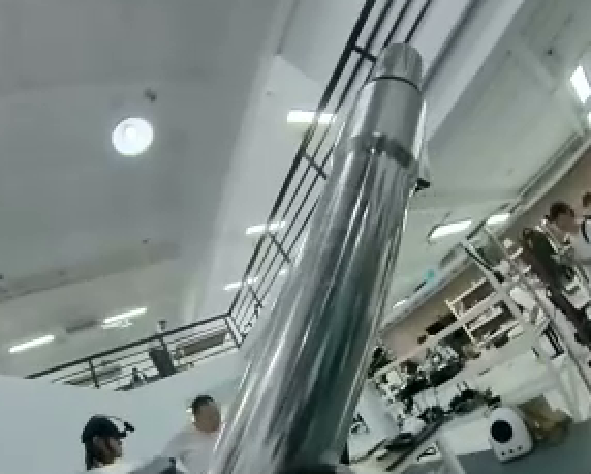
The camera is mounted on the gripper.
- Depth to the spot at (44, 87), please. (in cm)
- 326.4 centimetres.
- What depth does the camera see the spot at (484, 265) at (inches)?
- 94.5 inches.
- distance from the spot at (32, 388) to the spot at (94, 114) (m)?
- 3.842 metres.
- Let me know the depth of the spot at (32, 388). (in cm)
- 272.8 centimetres.
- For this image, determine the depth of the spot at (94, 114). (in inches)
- 154.2 inches.
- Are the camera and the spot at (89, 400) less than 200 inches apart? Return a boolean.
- True
